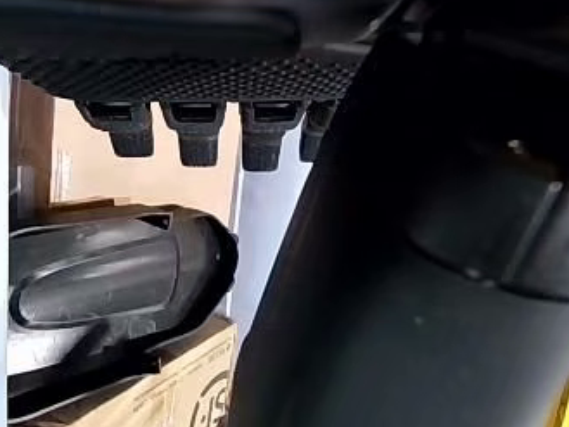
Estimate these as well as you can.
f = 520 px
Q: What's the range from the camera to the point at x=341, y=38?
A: approximately 59 mm
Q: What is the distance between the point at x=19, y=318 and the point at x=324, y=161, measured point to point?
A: approximately 347 mm
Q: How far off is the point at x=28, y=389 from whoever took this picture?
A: approximately 364 mm
